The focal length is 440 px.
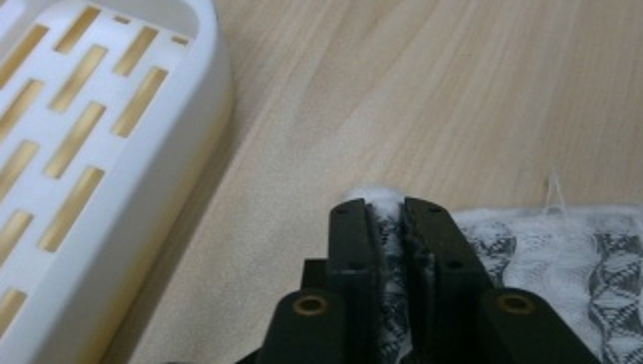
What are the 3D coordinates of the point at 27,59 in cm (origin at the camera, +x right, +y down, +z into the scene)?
(-7.6, -3.2, 11.8)

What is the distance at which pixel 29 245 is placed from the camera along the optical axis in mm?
100

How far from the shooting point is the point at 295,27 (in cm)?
14.0

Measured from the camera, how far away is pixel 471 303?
0.228 feet

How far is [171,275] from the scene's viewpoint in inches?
4.29

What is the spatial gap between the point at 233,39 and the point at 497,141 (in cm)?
8.6

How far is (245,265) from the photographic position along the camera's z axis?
0.361 feet

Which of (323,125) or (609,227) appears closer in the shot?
(609,227)

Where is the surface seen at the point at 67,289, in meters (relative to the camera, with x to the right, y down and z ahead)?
(-0.049, 0.021, 0.086)

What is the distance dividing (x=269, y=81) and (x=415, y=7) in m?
0.06

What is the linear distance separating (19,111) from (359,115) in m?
0.09

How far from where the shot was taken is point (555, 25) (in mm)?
142

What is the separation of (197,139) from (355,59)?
5.6 centimetres

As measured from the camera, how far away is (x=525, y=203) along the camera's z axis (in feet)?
0.37

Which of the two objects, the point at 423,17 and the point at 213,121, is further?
the point at 423,17

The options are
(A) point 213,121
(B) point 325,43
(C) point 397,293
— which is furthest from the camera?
(B) point 325,43

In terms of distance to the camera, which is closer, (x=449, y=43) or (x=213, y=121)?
(x=213, y=121)

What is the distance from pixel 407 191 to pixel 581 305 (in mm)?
50

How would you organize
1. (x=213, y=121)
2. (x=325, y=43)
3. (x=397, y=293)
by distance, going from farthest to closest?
1. (x=325, y=43)
2. (x=213, y=121)
3. (x=397, y=293)

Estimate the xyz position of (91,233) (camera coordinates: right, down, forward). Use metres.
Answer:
(-0.047, 0.011, 0.091)

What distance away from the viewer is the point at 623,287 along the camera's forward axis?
0.09m

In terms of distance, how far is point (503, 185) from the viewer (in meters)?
0.12
